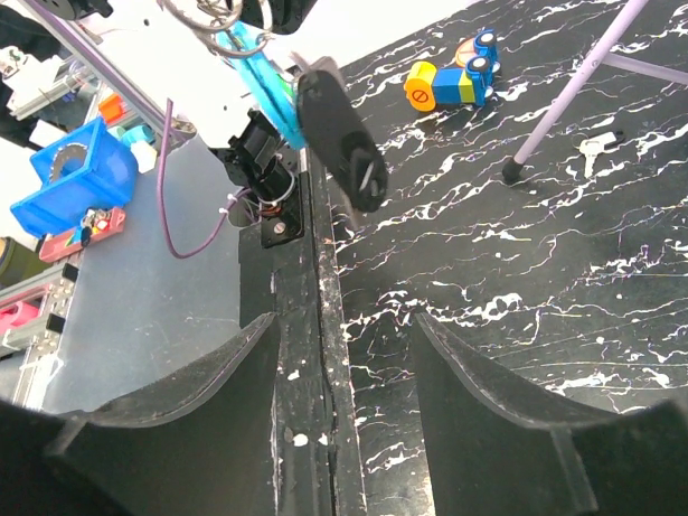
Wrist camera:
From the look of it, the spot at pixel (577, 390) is 15.5 in from the camera.
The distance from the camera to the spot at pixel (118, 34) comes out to 17.5 in.
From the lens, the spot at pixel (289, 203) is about 26.5 in away.
